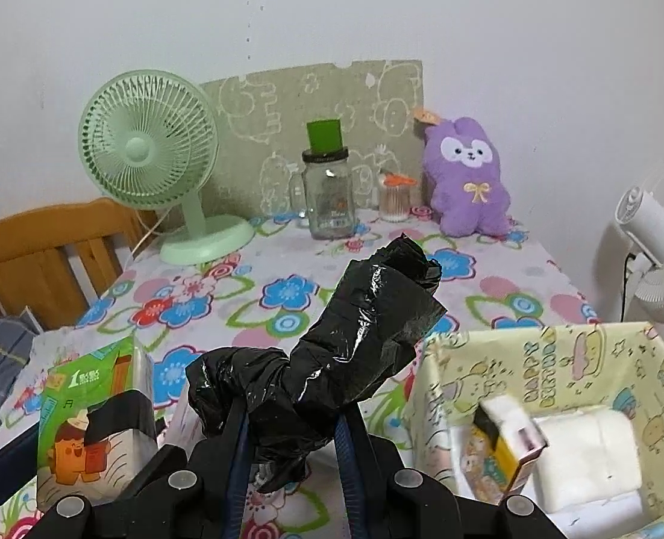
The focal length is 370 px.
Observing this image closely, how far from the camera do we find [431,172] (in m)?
0.597

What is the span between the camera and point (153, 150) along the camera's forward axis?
0.439m

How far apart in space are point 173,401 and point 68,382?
21.4cm

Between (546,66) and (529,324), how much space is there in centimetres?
52.6

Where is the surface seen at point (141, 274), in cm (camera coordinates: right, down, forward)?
(-31.5, 0.3, 56.2)

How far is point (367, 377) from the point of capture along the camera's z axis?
9.9 centimetres

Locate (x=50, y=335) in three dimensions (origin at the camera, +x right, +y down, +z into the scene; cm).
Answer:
(-58.0, 12.1, 60.0)

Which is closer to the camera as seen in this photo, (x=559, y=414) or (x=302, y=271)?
(x=559, y=414)

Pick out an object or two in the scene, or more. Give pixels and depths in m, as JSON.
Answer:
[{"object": "green fan", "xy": [151, 162], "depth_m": 0.447}, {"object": "green lid", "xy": [326, 137], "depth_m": 0.528}, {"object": "yellow tissue pack", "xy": [502, 445], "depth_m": 0.170}, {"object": "white folded cloth", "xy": [586, 445], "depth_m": 0.195}, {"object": "small jar", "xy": [396, 198], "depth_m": 0.618}, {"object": "purple plush", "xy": [469, 186], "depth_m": 0.549}]

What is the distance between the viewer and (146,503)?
5.9 centimetres

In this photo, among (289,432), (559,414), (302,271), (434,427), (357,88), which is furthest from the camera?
(357,88)

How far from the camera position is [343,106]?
2.048ft

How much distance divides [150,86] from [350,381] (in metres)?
0.476

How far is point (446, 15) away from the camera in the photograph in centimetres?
52.6

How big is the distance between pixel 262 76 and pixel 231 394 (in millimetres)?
629

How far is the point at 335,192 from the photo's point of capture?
0.555 m

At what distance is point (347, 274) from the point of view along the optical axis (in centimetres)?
11.1

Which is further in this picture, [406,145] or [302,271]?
[406,145]
